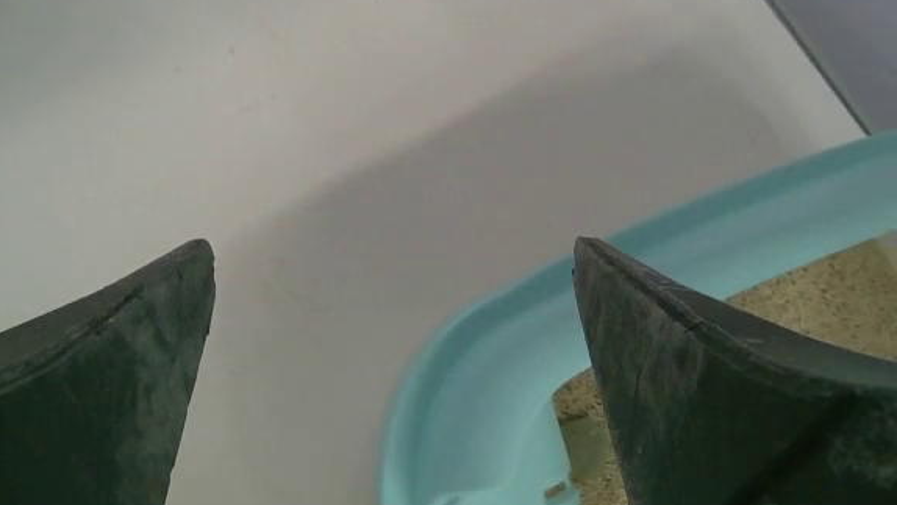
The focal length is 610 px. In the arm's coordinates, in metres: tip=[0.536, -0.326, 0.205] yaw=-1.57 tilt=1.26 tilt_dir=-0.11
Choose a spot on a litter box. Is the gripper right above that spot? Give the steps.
Litter box: pixel (475, 468)
Where the gripper would land: (279, 336)
Error right in the picture: about 0.063 m
Error up in the picture: about -0.057 m
Picture right, in the arm's axes = (cos(yaw), sin(yaw)) = (cos(-1.57), sin(-1.57)) = (0.001, -1.000)
Picture up, in the arm's axes = (-sin(yaw), cos(yaw)) = (1.000, 0.001)
Move = error right * picture right + error up * picture up = 0.063 * (0.001, -1.000) + (-0.057) * (1.000, 0.001) = (-0.057, -0.063) m
Goal = tip + move = (0.536, -0.326) + (-0.057, -0.063) = (0.479, -0.389) m
Distance to move = sqrt((-0.057)^2 + (-0.063)^2) = 0.085 m
Lined up (within 0.02 m)? 0.085 >= 0.02, so no
